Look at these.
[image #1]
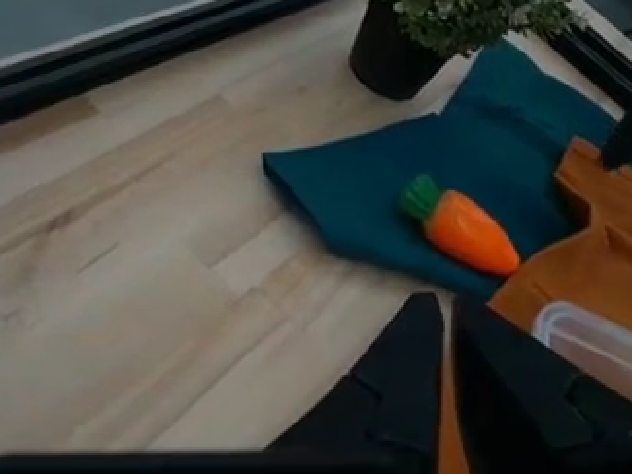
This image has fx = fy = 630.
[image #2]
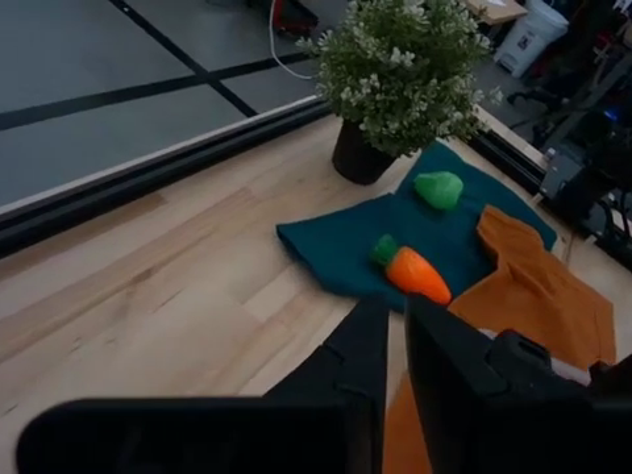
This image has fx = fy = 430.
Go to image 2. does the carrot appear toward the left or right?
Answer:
right
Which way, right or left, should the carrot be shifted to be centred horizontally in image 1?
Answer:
left
